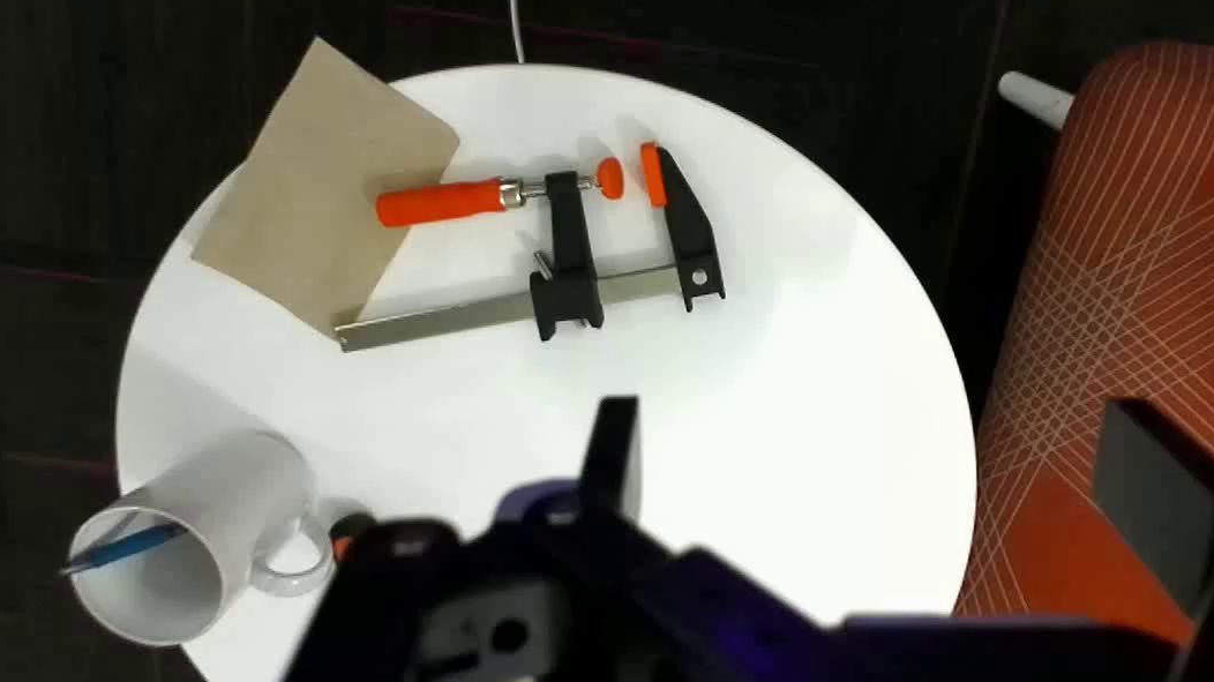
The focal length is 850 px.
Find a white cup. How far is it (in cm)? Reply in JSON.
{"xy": [248, 492], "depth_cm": 53.1}
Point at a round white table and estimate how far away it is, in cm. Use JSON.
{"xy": [767, 399], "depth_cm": 57.6}
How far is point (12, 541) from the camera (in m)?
1.437
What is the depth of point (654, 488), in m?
0.596
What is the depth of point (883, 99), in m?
1.256
